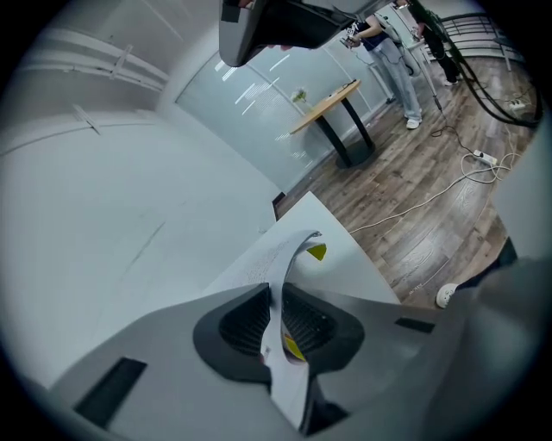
1. What's the depth of point [320, 171] in this frame in cm? Answer in JSON.
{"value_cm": 190.0}
2. I'd like to know which is nearer the camera: point [240, 249] or point [170, 274]. Answer in JSON.
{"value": "point [170, 274]"}
3. Of the two, point [218, 206] and point [249, 214], which is closest to the camera? Answer in JSON.
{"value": "point [218, 206]"}
4. Checking: how far is point [263, 194] from my camera right now in cm? Answer in JSON.
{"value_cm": 232.0}
5. How distant is point [320, 171] from point [263, 194] in cm? Answer in JSON.
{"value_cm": 104.5}
6. Quick one: depth of point [162, 181] in cm? Answer in JSON.
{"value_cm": 73.8}
